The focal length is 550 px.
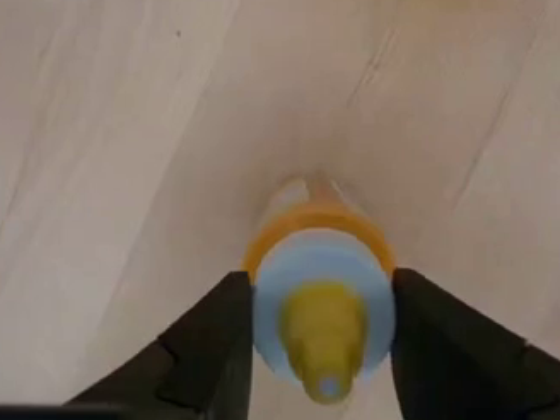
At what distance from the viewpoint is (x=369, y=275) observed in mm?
94

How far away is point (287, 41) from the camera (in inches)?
7.08

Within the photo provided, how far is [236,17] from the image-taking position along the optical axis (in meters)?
0.179

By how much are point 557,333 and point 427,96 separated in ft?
0.309

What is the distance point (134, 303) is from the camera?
0.637ft

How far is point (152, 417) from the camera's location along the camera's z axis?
0.144 ft

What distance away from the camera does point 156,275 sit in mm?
193

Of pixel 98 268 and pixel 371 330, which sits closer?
pixel 371 330

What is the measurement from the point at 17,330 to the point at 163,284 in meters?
0.057

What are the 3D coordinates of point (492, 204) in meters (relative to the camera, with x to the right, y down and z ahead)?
(0.071, -0.002, 0.189)

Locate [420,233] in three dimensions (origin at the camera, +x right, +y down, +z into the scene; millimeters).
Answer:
(48, 8, 190)

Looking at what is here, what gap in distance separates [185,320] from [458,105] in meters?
0.135

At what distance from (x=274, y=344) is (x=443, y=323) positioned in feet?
0.093

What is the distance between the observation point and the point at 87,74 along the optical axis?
0.181 meters

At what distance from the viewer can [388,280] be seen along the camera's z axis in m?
0.096

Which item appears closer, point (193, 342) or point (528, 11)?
point (193, 342)

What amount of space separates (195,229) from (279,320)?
102mm

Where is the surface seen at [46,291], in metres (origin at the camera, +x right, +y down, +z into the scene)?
(-0.083, 0.029, 0.194)

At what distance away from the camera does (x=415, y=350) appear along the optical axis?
71 mm

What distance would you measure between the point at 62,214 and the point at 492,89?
0.151m

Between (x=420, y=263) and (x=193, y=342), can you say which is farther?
(x=420, y=263)
